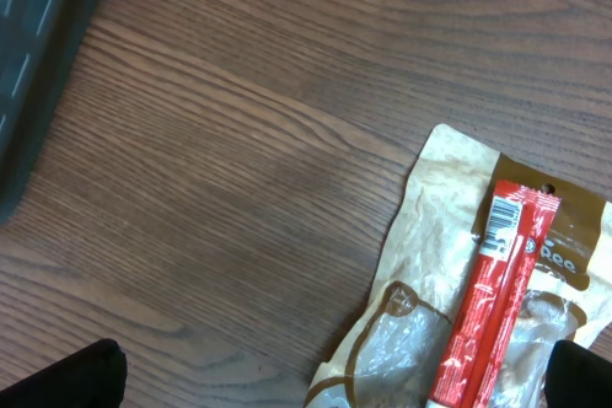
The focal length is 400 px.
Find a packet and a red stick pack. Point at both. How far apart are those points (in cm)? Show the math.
Packet: at (592, 283), depth ≈ 22.4 cm
Red stick pack: at (524, 208), depth ≈ 21.4 cm
Difference across the image ≈ 6.1 cm
Depth difference = 22.4 - 21.4 = 1.0 cm
Total distance = √(difference across the image² + depth difference²) = √(6.1² + 1.0²) = 6.2 cm
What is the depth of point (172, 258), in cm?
26.4
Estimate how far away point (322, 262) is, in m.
0.257
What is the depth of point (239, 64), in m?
0.262
